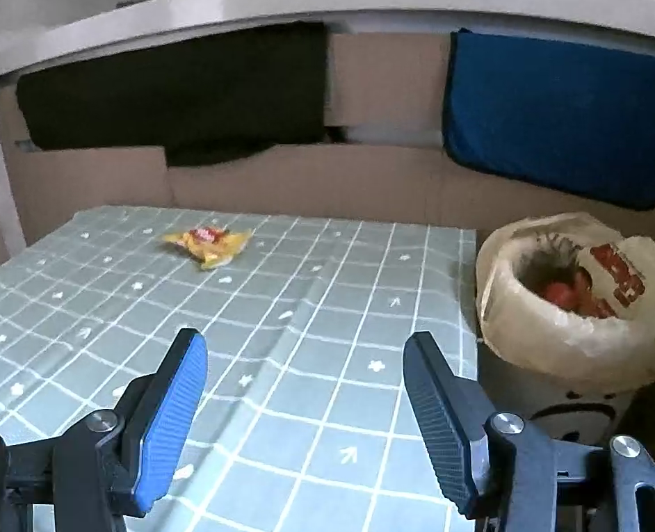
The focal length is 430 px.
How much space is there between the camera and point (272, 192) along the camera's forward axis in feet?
2.094

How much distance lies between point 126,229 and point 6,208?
0.490m

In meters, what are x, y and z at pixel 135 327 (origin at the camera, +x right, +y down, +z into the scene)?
(-0.188, 0.064, 0.391)

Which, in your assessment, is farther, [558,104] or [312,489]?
[558,104]

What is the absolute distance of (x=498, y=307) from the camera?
1.311 feet

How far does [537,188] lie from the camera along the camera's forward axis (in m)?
0.533

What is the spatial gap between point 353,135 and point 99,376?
443 millimetres

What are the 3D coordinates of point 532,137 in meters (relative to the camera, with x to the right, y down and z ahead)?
(0.271, -0.161, 0.496)

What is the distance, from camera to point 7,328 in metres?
0.370

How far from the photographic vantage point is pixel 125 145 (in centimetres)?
66.4

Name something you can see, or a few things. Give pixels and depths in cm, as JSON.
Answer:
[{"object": "crumpled yellow snack wrapper", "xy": [206, 245], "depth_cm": 52.5}, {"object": "white bag-lined trash bin", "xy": [579, 346], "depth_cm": 33.1}, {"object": "green checked tablecloth-covered table", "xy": [118, 332], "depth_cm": 38.2}]

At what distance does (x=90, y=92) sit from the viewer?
61.2cm

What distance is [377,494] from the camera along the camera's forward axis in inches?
9.44

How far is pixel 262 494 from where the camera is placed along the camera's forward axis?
239mm

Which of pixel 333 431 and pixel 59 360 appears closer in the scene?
pixel 333 431

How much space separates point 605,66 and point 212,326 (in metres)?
0.568

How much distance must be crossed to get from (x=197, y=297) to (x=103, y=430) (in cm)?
38.3

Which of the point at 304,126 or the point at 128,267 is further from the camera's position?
the point at 304,126
